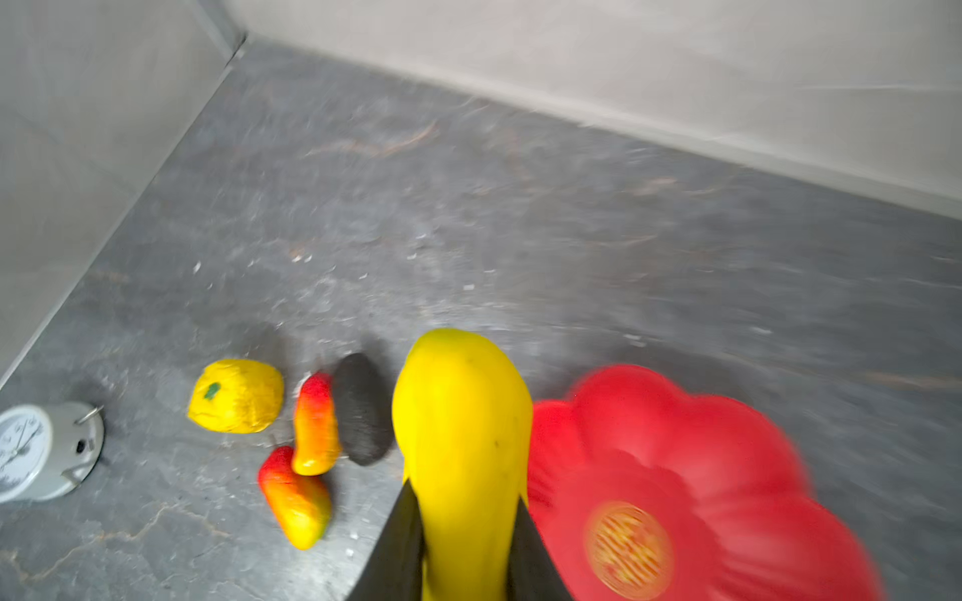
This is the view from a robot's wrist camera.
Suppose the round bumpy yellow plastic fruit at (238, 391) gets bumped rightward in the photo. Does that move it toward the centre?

Yes.

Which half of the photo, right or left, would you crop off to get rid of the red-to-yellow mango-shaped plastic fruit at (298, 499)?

Left.

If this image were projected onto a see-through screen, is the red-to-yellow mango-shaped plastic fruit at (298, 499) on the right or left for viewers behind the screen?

Right.

